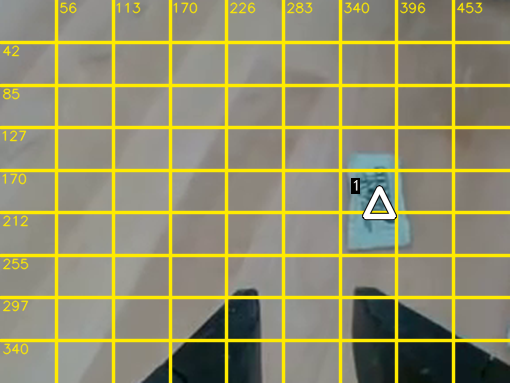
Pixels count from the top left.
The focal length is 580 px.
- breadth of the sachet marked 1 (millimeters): 30
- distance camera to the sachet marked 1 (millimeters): 306
